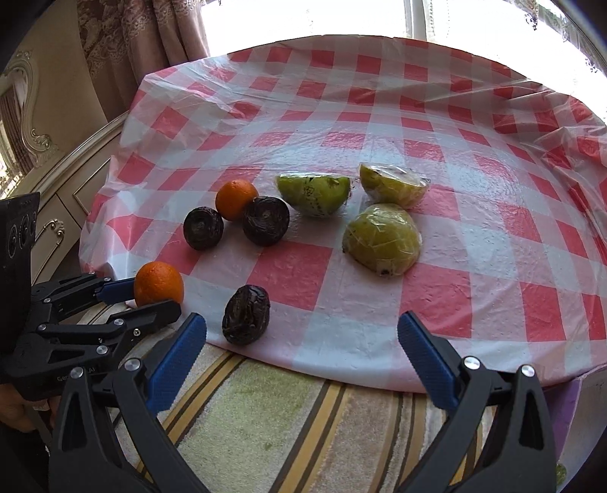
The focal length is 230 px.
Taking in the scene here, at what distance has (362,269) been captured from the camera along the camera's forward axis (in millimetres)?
168

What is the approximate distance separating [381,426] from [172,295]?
159 mm

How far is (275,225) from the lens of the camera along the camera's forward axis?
186 mm

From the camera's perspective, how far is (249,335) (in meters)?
0.13

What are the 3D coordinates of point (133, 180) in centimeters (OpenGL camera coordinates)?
(-29.4, 12.1, -31.6)

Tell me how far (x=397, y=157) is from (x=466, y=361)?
259 millimetres

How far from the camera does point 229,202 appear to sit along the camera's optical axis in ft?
0.64

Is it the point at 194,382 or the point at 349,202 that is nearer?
the point at 194,382

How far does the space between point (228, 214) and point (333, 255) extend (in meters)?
0.10

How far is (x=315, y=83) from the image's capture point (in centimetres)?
43.5

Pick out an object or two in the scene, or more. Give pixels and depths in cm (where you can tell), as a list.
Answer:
- carved pale cabinet (57, 182)
- striped towel (285, 417): 9.8 cm
- purple box (581, 391)

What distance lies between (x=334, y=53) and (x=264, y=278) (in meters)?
0.56

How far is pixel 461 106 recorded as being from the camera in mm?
352

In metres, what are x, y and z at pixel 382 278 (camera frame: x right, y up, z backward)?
(0.058, -0.021, -0.161)

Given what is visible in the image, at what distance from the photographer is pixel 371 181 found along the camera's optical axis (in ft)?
0.60

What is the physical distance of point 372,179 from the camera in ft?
0.59

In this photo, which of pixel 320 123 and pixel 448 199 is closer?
pixel 448 199

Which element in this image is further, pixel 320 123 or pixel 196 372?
pixel 320 123
